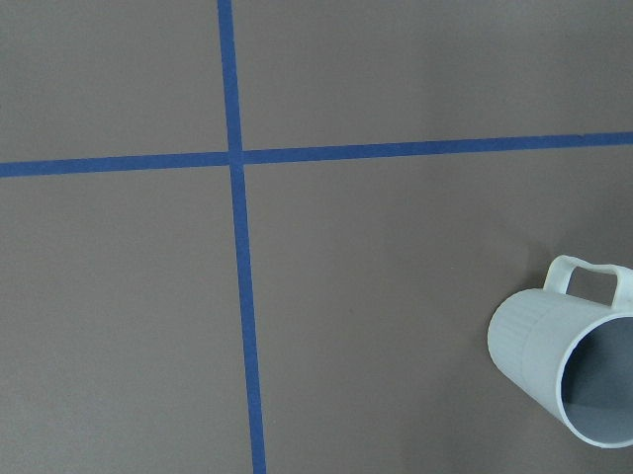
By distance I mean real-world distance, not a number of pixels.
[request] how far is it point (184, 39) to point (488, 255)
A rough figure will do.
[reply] approximately 27 cm
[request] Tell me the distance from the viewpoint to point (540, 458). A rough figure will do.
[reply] approximately 38 cm
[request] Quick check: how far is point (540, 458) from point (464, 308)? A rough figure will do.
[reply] approximately 14 cm
